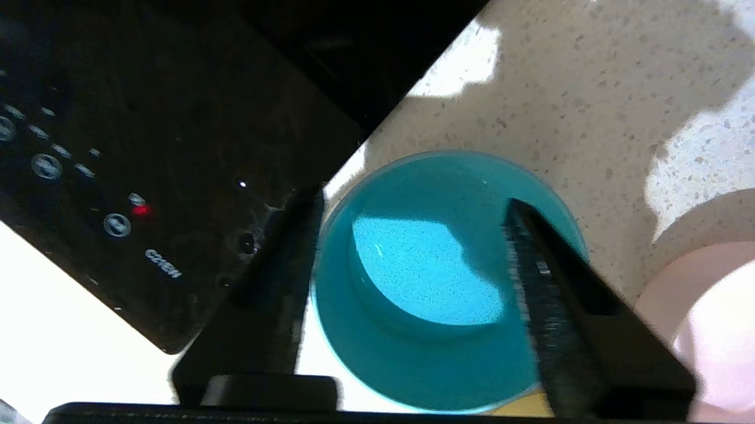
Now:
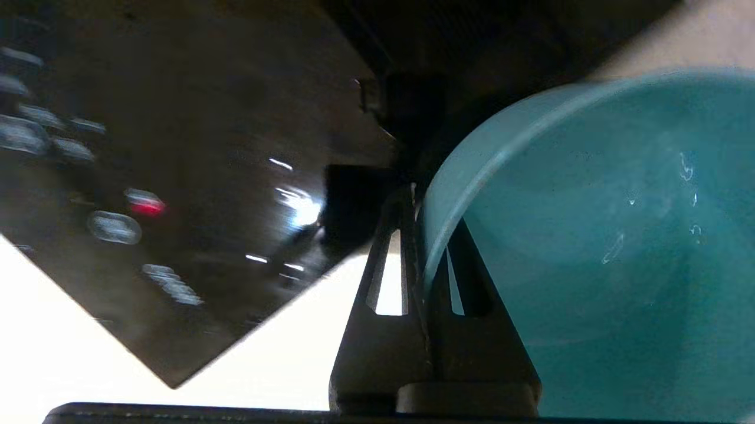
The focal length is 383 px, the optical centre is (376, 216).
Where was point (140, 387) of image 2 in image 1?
[143, 356]
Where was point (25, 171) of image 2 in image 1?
[54, 193]
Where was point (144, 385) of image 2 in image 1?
[146, 354]
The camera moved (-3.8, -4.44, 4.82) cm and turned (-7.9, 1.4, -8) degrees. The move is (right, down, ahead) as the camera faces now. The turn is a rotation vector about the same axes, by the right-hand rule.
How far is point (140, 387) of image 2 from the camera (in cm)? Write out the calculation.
Match in image 1: (143, 356)
Lens distortion: small
Corrected for the turn = (143, 356) rotated by (7.9, -1.4, 8) degrees = (125, 267)
Disparity in y = 267 - 387 = -120 px
Pixels from centre = 267 - 216 = 51 px
Depth = (focal length × move down - pixels from centre × move ahead) / disparity = (383 × (-4.44) - 51 × 4.82) / (-120) = (-1700.52 - 245.82) / (-120) = -1946.34 / (-120) = 16.2 cm
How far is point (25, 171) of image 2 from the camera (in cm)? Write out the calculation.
Match in image 1: (54, 193)
Lens distortion: small
Corrected for the turn = (54, 193) rotated by (7.9, -1.4, 8) degrees = (39, 90)
Disparity in y = 90 - 171 = -81 px
Pixels from centre = 90 - 216 = -126 px
Depth = (focal length × move down - pixels from centre × move ahead) / disparity = (383 × (-4.44) - (-126) × 4.82) / (-81) = (-1700.52 - (-607.32)) / (-81) = -1093.2 / (-81) = 13.5 cm
